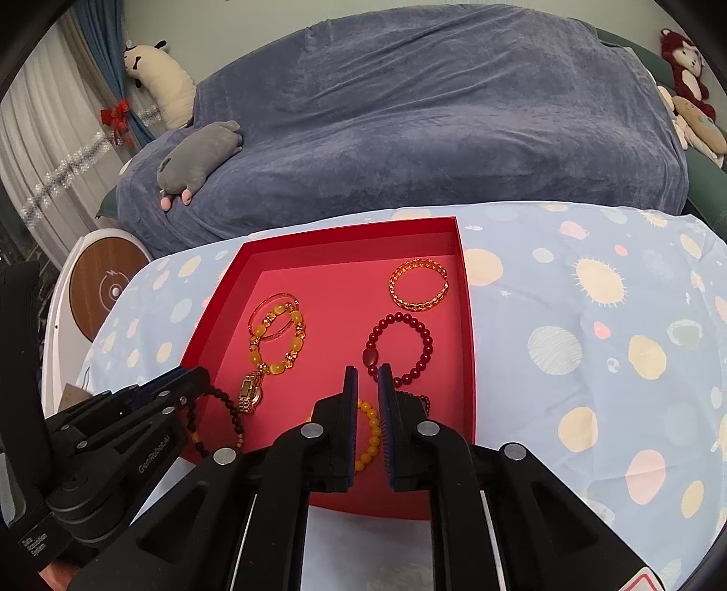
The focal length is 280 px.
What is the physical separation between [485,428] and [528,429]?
33 mm

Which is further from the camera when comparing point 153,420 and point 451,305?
point 451,305

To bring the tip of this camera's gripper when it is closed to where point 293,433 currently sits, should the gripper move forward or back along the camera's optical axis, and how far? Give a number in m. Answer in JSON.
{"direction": "back", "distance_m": 0.054}

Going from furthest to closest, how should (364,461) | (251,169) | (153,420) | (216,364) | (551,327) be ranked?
(251,169) > (216,364) > (551,327) > (364,461) > (153,420)

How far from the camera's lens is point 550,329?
0.20 metres

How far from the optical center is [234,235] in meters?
0.88

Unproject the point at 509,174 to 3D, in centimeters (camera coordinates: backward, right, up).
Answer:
(-62.2, 38.6, 35.1)

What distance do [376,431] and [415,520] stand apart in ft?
0.24

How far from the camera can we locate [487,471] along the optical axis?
6.4 cm

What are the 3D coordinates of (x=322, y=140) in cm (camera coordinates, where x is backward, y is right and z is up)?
(-80.2, -13.9, 54.2)

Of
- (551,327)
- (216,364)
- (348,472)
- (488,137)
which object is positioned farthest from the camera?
(488,137)

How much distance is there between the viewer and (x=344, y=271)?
30.6cm

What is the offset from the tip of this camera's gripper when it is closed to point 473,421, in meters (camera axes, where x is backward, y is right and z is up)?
(-0.006, 0.057, -0.025)

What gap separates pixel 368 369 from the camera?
22.2 cm

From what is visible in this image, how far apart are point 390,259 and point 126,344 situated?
1.470 ft

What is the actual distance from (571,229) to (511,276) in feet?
0.41

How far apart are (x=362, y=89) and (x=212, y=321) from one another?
102.9cm

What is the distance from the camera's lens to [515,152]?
1.925 feet

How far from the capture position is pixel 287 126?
3.250 feet

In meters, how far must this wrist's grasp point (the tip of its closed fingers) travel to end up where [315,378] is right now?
0.12

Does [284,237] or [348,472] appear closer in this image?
[348,472]

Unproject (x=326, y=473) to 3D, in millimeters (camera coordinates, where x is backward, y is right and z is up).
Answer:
(-65, -10, -45)

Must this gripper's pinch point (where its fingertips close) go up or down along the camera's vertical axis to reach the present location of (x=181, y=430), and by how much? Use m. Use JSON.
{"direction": "down", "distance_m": 0.019}

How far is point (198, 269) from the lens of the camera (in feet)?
1.35

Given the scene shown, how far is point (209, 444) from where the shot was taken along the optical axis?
0.21m

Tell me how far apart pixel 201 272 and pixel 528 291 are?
452 mm
